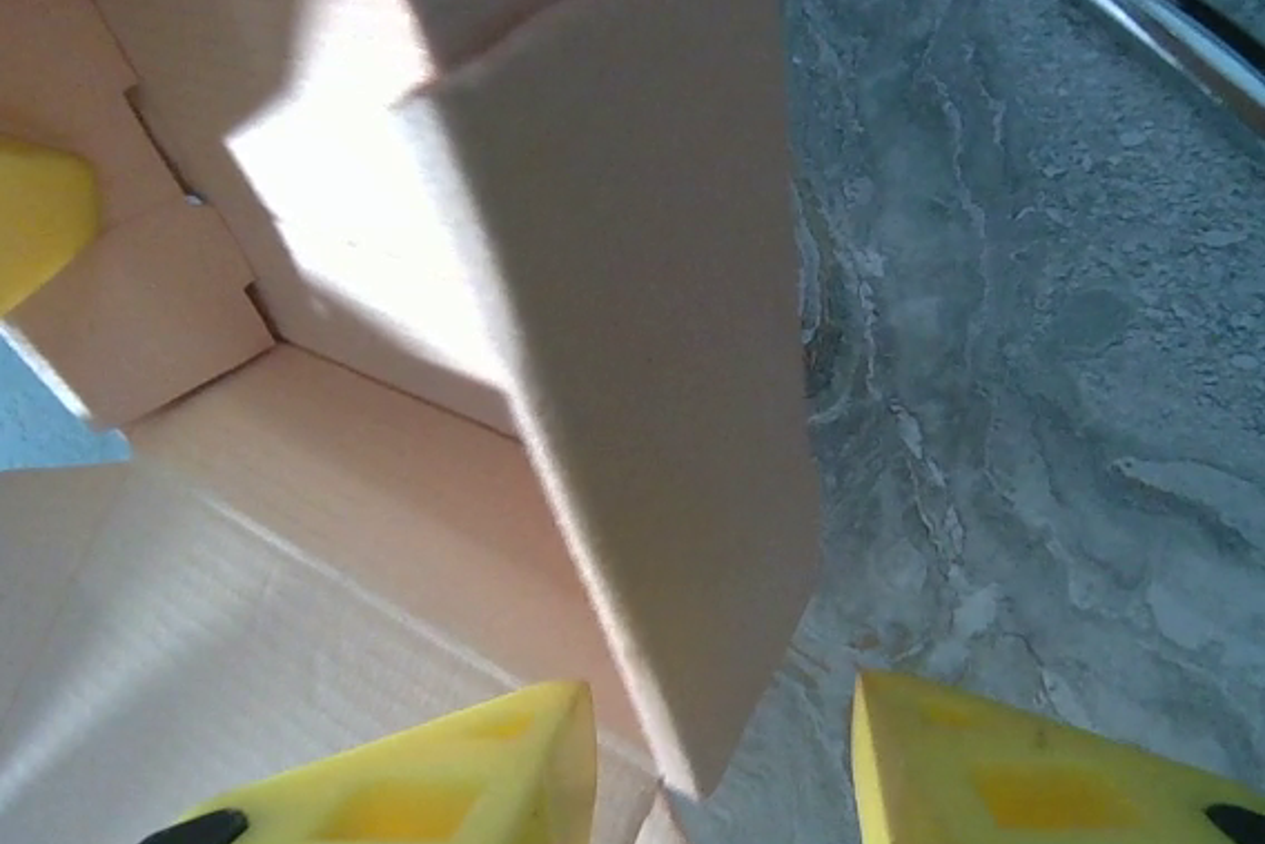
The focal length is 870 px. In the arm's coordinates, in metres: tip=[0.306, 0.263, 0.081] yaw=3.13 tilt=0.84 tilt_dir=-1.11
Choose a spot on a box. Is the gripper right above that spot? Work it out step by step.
Box: at (428, 308)
Spot straight below the gripper: (725, 717)
Offset right in the image ≈ -0.069 m
Offset up in the image ≈ 0.067 m
Image right, in the arm's axes = (cos(yaw), sin(yaw)) = (cos(3.13), sin(3.13)) = (-1.000, 0.012)
Image up, in the arm's axes = (-sin(yaw), cos(yaw)) = (-0.012, -1.000)
Move = offset right × image right + offset up × image up = -0.069 × (-1.000, 0.012) + 0.067 × (-0.012, -1.000) = (0.068, -0.068) m
New position = tip + move = (0.306, 0.263) + (0.068, -0.068) = (0.374, 0.195) m
Distance to move = √(0.068² + (-0.068)²) = 0.096 m
Lined up (within 0.02 m)? 0.096 ≥ 0.02, so no
